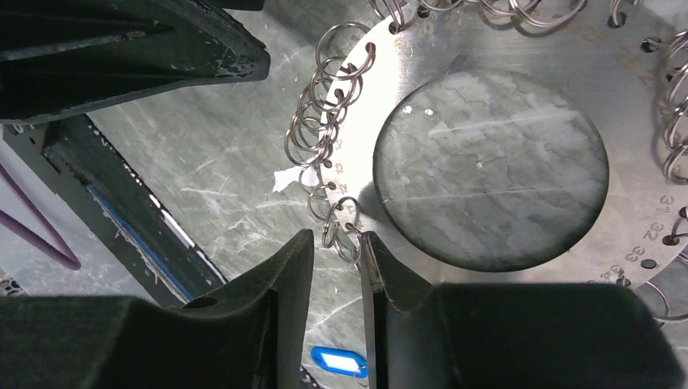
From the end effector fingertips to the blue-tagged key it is 14 cm.
